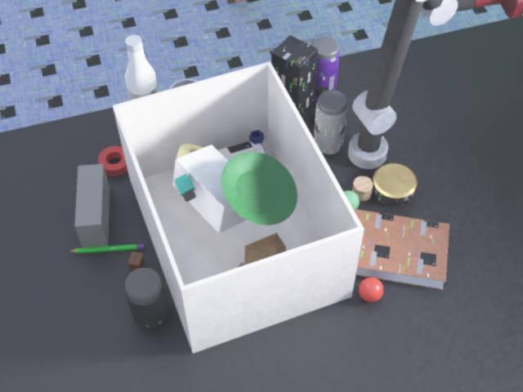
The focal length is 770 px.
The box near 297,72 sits 1.50 meters from the camera.
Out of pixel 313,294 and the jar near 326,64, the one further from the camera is the jar near 326,64.
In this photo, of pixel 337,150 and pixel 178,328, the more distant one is pixel 337,150.
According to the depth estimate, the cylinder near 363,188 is 1.49 meters from the camera.
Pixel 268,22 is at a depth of 2.84 meters.
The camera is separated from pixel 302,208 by 1.50 meters.
